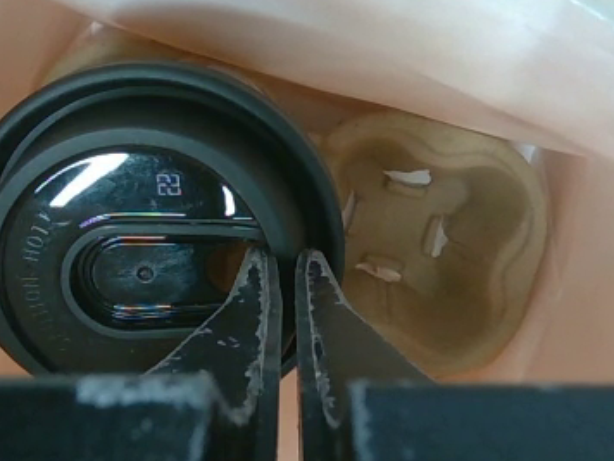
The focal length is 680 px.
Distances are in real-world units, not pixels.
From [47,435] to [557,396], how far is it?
0.025 m

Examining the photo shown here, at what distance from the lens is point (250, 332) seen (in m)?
0.099

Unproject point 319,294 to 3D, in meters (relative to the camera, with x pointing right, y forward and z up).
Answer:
(0.002, 0.114, -0.010)

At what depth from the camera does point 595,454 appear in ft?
0.107

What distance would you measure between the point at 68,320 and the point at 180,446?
11.7cm

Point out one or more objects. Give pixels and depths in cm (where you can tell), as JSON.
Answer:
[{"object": "pulp cup carrier", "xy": [437, 230]}, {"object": "takeout coffee", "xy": [135, 220], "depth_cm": 13.9}]

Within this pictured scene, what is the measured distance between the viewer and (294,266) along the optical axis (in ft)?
0.470

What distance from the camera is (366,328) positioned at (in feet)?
0.323

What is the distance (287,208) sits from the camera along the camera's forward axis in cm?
14.2

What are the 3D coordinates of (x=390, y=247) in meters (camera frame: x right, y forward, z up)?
(0.038, 0.309, -0.007)

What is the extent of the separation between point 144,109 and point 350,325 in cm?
6.5

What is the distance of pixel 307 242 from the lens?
15.0cm

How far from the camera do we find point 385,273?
12.33 inches

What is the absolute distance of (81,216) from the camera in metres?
0.137

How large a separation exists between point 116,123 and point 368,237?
0.191m
